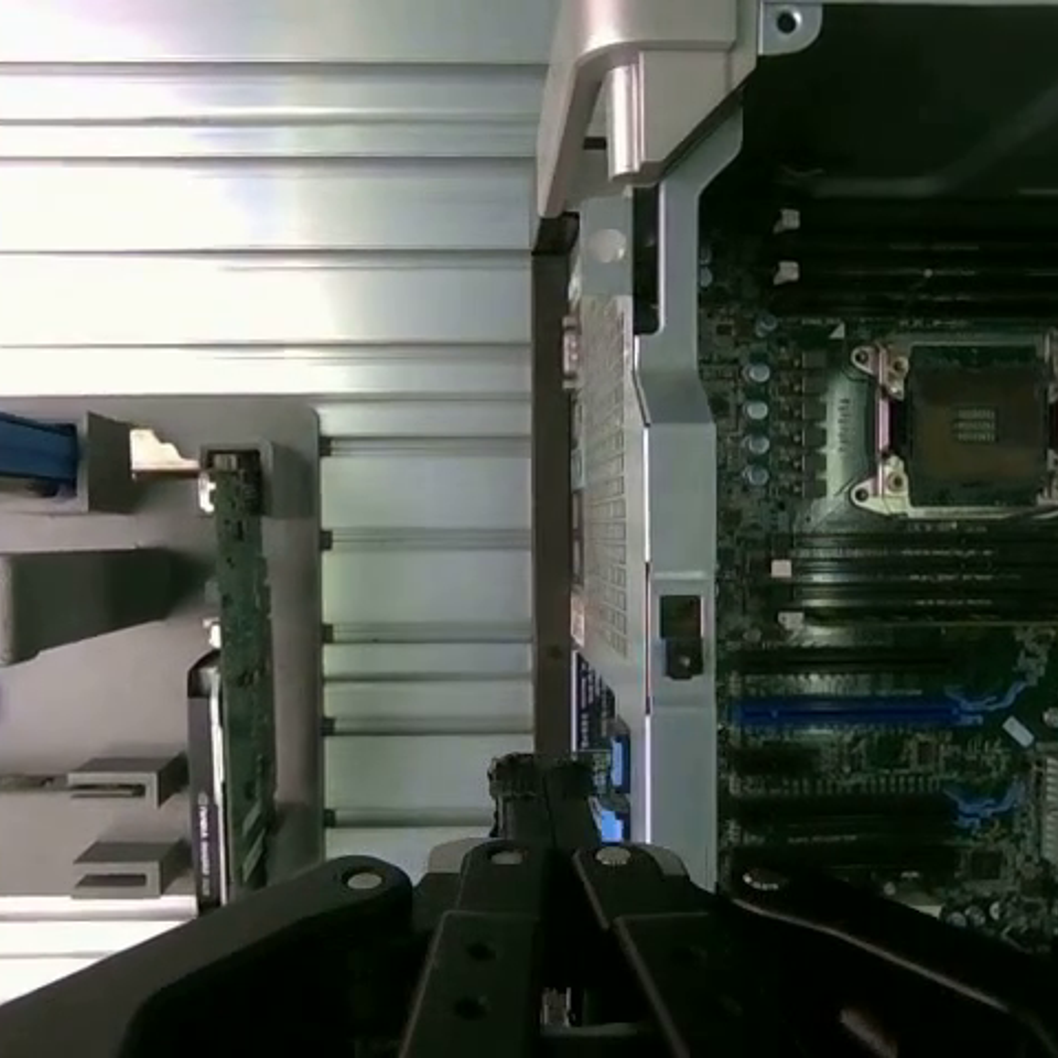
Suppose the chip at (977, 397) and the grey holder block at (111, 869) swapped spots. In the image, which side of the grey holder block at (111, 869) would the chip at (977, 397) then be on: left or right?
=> Left
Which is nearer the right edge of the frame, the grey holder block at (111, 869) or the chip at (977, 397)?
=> The chip
